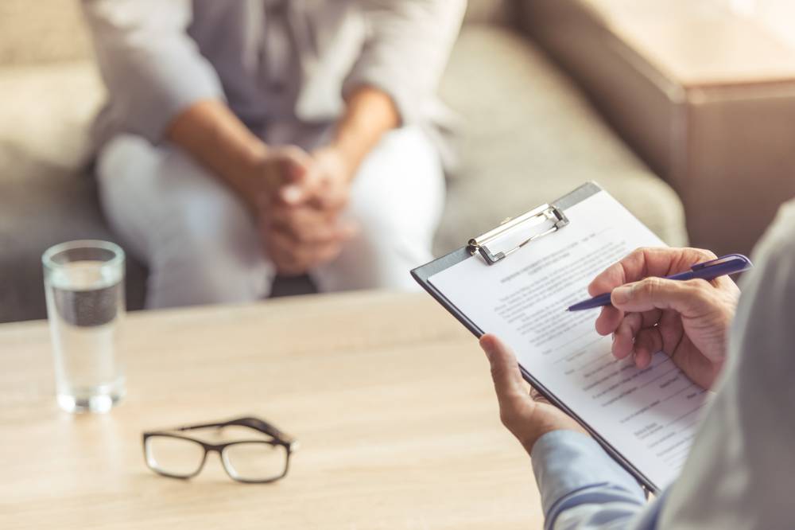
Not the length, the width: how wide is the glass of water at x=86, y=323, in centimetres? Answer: Approximately 6.4 centimetres.
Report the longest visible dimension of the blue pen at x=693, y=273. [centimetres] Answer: Approximately 13.7 centimetres.
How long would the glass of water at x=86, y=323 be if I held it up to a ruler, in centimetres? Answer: Approximately 15.3 centimetres.
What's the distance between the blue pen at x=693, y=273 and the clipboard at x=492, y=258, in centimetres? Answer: Approximately 14.8 centimetres.
